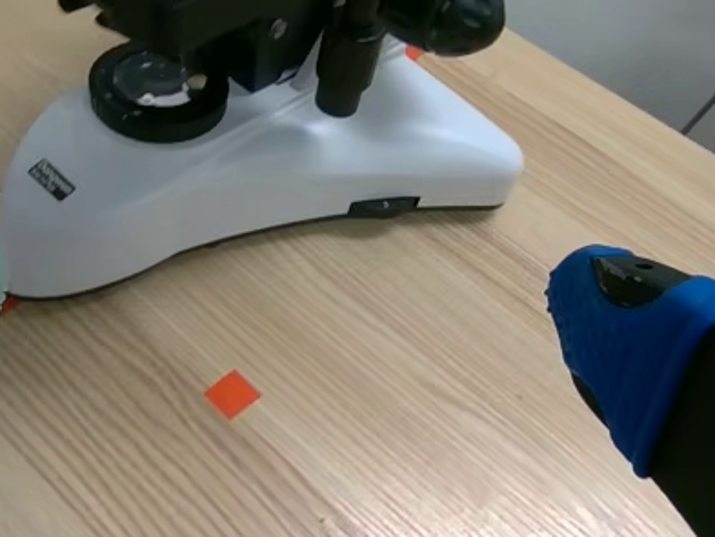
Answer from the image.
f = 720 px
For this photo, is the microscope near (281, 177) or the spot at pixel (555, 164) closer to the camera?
The microscope near (281, 177).

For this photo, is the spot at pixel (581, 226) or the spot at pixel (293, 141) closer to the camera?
The spot at pixel (293, 141).

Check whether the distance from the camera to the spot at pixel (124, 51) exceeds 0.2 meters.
Yes.

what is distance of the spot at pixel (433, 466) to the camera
0.341 meters.

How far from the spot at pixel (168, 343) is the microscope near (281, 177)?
0.099 meters.

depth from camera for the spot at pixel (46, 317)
0.338 meters.

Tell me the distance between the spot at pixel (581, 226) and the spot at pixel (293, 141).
0.210 meters.

